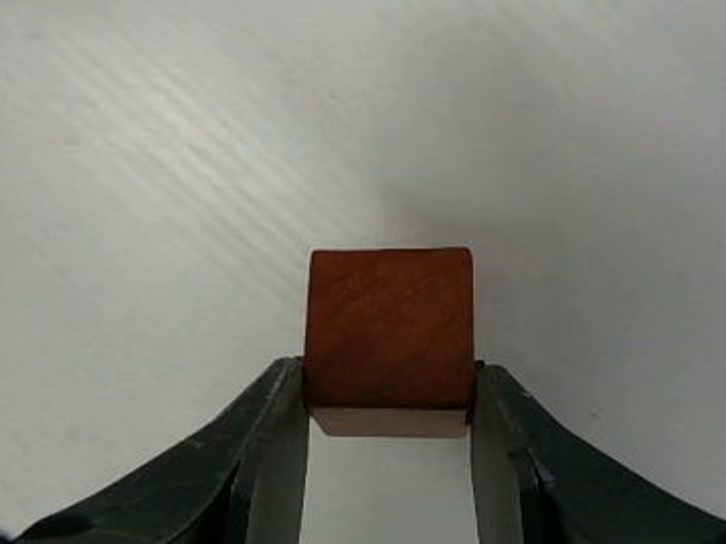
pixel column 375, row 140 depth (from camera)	18.5 centimeters.
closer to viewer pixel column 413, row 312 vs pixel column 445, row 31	Pixel column 413, row 312.
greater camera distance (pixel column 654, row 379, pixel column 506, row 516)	Pixel column 654, row 379.
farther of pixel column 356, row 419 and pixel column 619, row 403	Pixel column 619, row 403.
